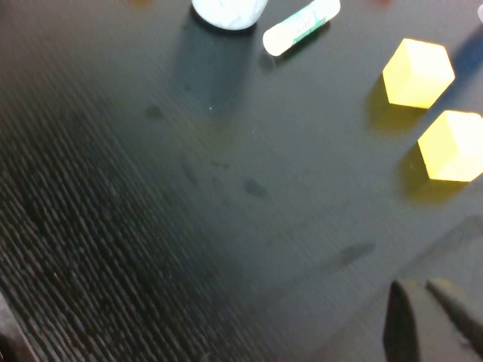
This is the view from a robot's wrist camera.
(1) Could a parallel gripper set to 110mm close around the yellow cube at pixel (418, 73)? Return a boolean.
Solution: true
